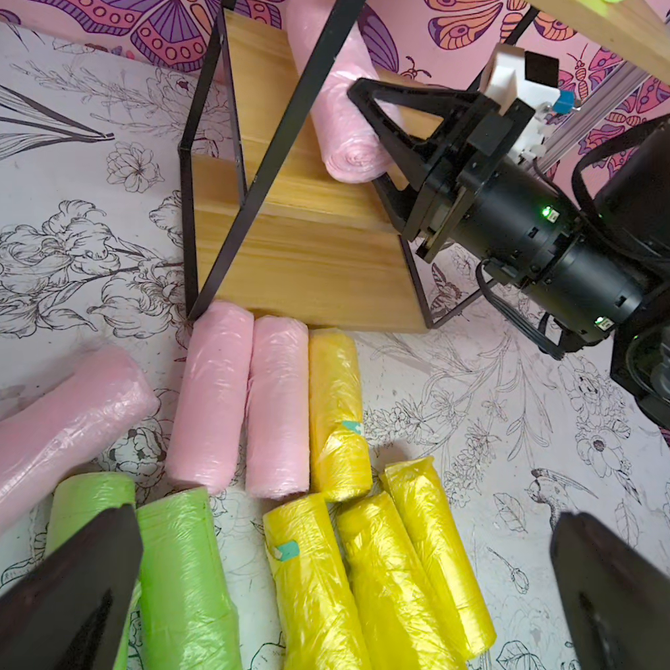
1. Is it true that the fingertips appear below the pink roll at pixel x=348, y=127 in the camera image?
Yes.
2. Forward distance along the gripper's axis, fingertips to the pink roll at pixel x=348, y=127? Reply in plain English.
9.1 inches along the approach axis.
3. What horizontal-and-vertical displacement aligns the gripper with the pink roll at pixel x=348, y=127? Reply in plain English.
Slide 0.0 inches to the left and 1.8 inches up.
